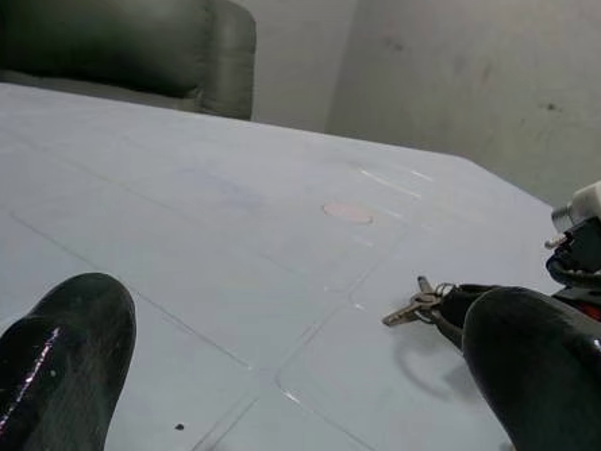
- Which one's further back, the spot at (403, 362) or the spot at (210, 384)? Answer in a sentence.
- Ranking the spot at (403, 362) and the spot at (210, 384) by depth, the farther comes out as the spot at (403, 362).
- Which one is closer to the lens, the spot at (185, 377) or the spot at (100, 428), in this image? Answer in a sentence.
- Between the spot at (185, 377) and the spot at (100, 428), the one closer to the camera is the spot at (100, 428).
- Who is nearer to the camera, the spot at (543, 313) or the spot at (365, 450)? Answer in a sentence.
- Of the spot at (543, 313) and the spot at (365, 450), nearest the camera position is the spot at (543, 313).
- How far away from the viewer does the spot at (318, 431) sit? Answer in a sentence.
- The distance from the camera to the spot at (318, 431) is 9.2 inches.
